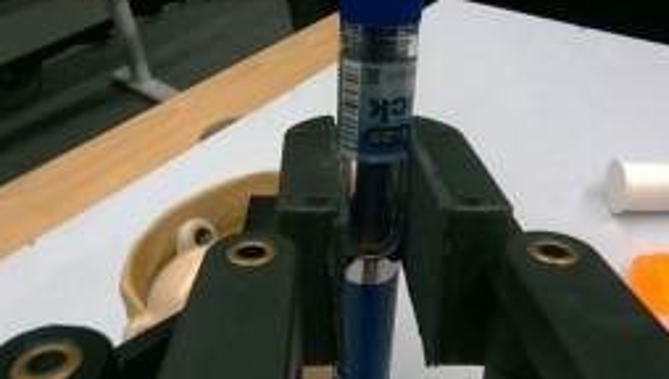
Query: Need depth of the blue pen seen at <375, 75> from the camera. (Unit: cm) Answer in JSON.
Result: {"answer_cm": 8.3}
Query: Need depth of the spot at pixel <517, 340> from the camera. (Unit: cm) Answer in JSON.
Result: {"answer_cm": 7.4}
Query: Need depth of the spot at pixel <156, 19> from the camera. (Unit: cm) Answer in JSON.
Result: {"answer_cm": 229.6}
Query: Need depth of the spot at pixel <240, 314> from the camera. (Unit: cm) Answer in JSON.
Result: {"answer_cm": 6.4}
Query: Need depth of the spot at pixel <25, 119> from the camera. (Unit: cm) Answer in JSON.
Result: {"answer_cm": 174.4}
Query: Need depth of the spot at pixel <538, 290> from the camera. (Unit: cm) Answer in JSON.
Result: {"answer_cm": 6.8}
